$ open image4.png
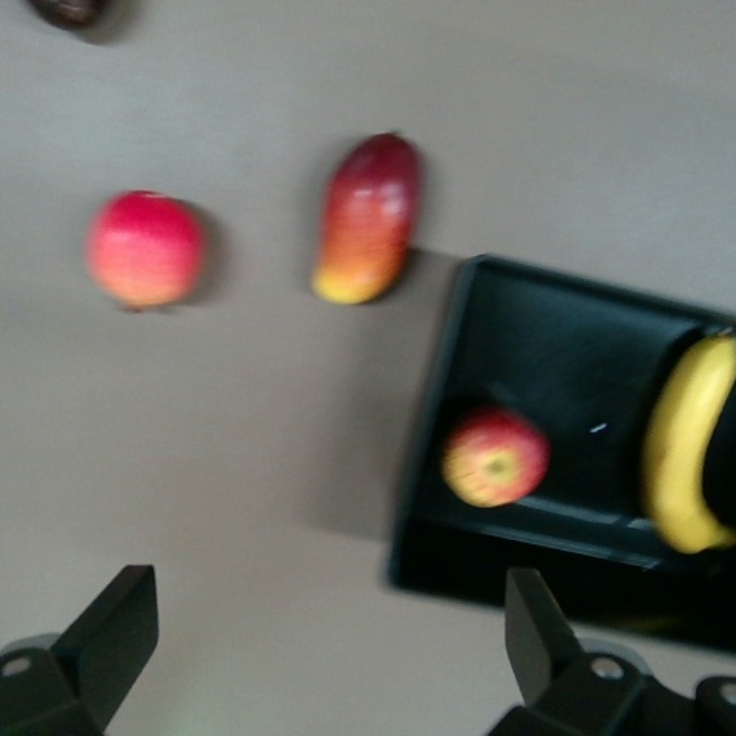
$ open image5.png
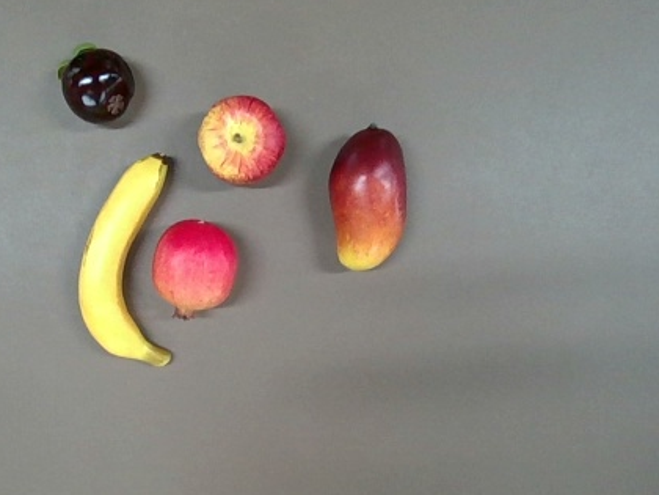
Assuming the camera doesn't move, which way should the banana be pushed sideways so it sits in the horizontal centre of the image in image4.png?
left

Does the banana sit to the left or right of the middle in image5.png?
left

